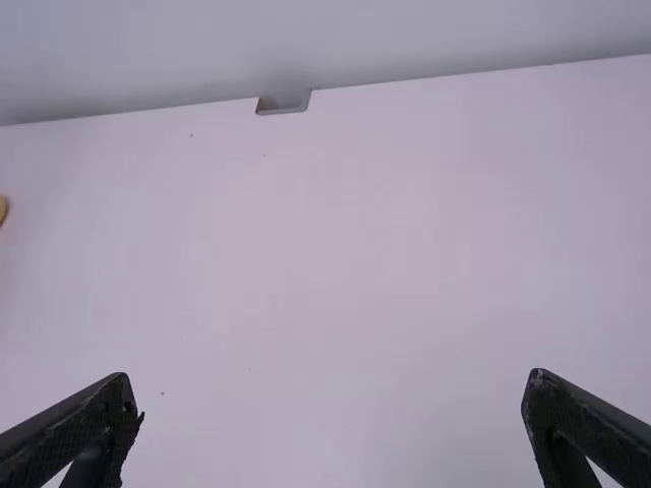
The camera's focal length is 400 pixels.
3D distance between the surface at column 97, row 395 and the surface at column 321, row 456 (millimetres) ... 230
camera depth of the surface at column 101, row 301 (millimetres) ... 395
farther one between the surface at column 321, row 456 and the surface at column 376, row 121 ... surface at column 376, row 121
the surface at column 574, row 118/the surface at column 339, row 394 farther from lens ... surface at column 574, row 118
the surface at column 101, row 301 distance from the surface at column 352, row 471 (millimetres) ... 291
